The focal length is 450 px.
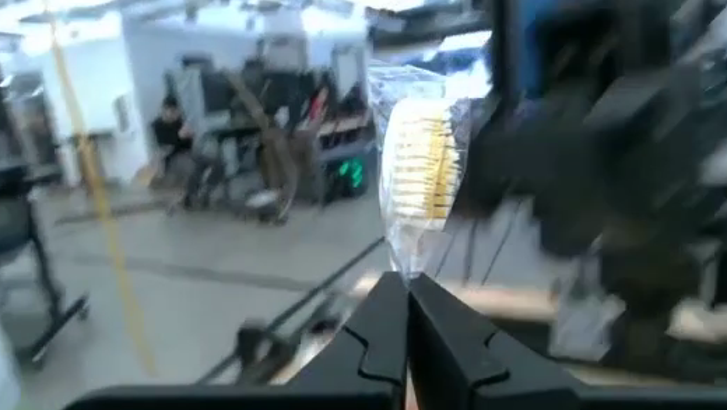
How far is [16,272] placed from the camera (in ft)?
9.64

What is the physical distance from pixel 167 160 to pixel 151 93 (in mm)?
1021

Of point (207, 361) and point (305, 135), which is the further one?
point (305, 135)

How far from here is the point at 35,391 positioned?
78.40 inches

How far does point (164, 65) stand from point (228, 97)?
1.28 m

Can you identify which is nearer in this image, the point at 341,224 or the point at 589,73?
the point at 589,73

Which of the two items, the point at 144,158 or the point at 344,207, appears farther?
the point at 144,158

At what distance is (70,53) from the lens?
17.064ft

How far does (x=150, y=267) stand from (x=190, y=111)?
1.81 m

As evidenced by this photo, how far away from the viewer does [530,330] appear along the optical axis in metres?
0.52

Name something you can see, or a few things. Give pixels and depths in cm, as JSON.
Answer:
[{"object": "toothbrush", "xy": [420, 175], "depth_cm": 10.3}]

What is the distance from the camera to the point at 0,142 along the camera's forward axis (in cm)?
204.0

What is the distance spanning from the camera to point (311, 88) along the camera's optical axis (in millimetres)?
5042

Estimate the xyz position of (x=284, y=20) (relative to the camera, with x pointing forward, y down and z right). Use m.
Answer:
(5.181, -2.111, -0.906)

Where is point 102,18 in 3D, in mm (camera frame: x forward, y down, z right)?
(5130, -2126, -2984)

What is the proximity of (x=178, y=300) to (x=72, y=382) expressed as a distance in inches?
33.06

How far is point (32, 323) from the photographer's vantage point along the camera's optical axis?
2.41 metres

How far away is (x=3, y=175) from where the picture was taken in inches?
79.77
